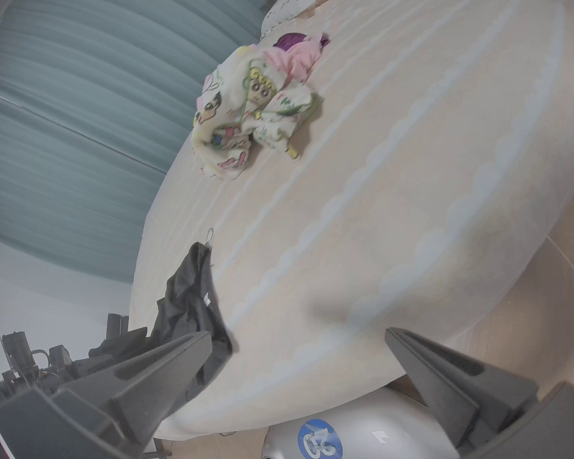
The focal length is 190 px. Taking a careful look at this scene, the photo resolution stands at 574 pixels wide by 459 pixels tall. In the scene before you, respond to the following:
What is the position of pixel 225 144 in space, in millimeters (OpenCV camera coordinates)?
(-87, -121, 255)

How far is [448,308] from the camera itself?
0.266ft

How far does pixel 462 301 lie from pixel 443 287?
14 mm

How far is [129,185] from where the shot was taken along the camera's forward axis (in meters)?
1.410

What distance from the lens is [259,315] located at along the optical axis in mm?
169

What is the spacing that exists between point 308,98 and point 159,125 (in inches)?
63.62

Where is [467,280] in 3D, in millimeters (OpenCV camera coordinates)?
(101, 27, 79)

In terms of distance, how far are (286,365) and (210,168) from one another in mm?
291

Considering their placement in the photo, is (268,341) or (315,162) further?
(315,162)

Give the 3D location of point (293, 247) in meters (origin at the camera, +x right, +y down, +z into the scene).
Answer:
(0.006, 0.016, 0.168)

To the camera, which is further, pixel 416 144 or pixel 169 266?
pixel 169 266

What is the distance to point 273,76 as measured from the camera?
0.642 ft

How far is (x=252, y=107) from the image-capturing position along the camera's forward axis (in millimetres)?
210

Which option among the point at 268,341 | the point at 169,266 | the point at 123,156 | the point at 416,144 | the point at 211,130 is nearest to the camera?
the point at 416,144

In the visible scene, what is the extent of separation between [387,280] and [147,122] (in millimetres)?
1802

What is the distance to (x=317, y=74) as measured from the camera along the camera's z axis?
0.257 metres

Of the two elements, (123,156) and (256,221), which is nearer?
(256,221)

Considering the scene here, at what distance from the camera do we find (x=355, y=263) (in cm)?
12.4

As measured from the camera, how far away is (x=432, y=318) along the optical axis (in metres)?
0.084

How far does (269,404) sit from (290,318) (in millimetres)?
94

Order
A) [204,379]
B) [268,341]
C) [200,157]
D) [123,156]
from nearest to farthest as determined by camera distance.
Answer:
[268,341] → [204,379] → [200,157] → [123,156]

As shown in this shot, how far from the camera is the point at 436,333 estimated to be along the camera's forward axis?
8.0 centimetres

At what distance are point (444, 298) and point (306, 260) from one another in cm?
10.2
